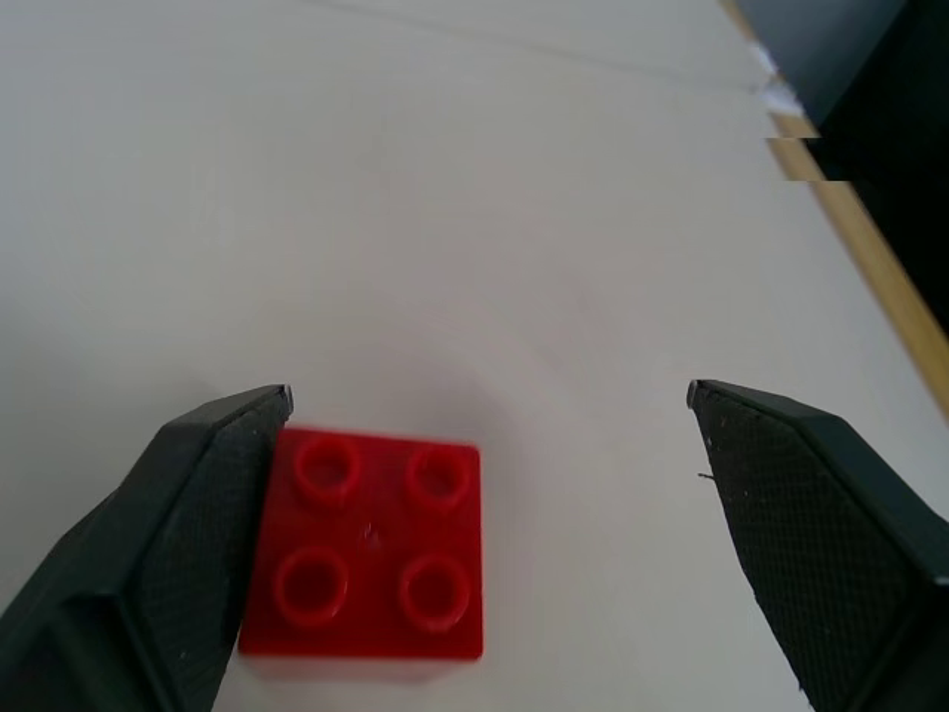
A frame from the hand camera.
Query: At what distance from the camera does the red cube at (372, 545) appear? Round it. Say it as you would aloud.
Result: Nine centimetres.
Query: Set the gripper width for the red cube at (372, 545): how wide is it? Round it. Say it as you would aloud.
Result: Three centimetres.
